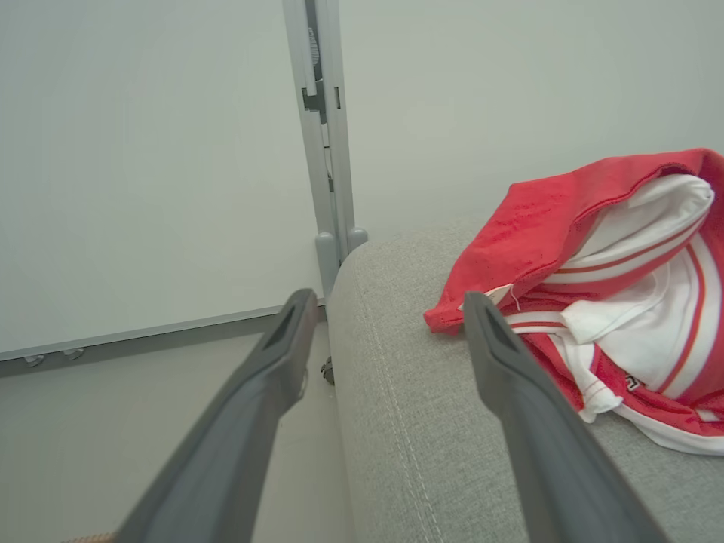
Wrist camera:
> Report the point-to-point distance between the clothing located at (648, 287) and the seat located at (421, 392).
167 millimeters
> Report the point-to-point distance between point (633, 51) and point (259, 72).
717 millimeters
> Report the point-to-point distance between point (529, 434) and point (213, 511).
55 millimeters
> Report the point-to-point distance between point (452, 445) and point (633, 418).
107 millimeters
> Give me the range from the camera to the seat located at (421, 392).
274 millimeters
> What depth would a depth sensor at the camera report for point (529, 434)?
67 millimeters
> Is the clothing located at (648, 287) less than 100 millimeters away from where the picture was taken? Answer yes or no.
no
